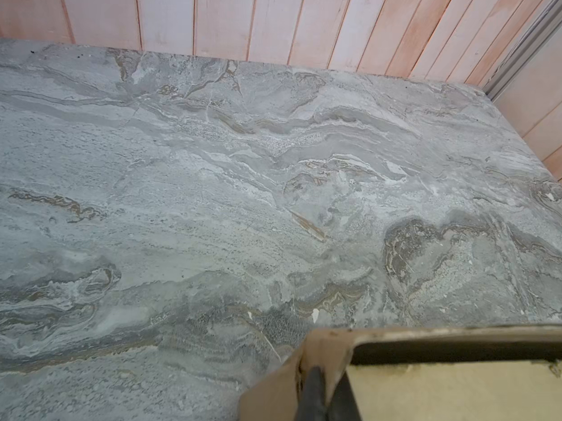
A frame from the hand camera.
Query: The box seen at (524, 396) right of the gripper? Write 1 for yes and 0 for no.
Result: 1
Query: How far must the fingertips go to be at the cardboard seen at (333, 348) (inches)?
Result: 0.7 in.
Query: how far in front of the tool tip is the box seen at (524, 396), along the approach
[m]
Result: 0.016 m.
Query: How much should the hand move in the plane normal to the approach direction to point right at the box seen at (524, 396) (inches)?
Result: 3.3 in to the right and 1.3 in down.
